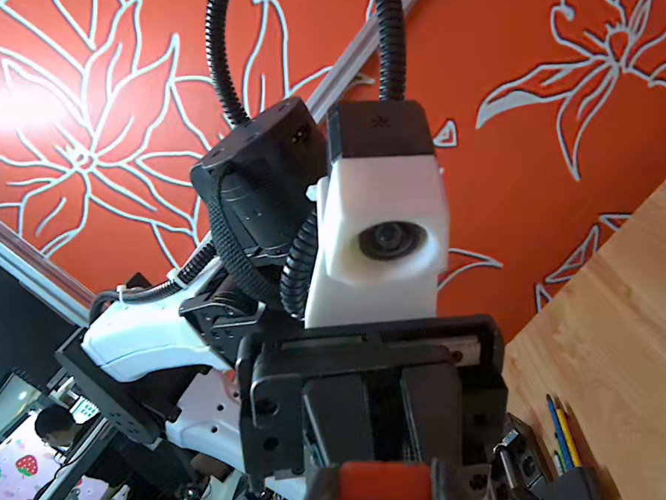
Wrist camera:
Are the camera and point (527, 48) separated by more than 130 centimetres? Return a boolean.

false

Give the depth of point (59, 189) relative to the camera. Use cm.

78.3 centimetres

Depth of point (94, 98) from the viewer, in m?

0.735 metres

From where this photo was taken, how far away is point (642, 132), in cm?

66.8 centimetres

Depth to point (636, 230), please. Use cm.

62.3 centimetres

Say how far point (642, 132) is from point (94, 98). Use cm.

78.4 centimetres

